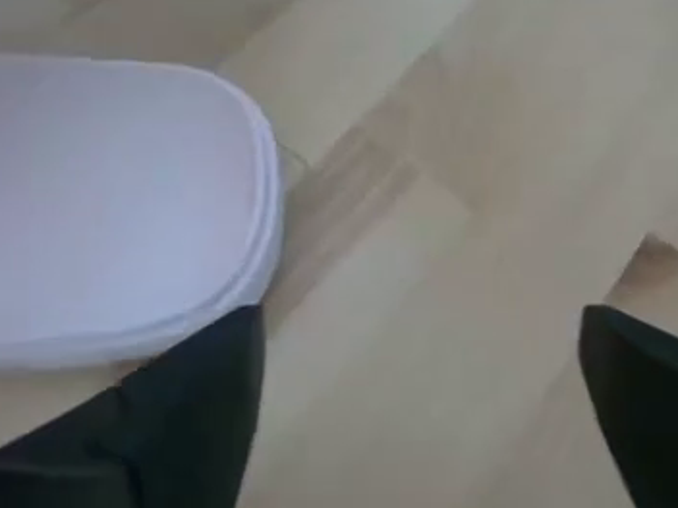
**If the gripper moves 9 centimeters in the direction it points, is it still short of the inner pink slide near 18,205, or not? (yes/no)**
No

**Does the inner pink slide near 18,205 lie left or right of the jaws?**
Left

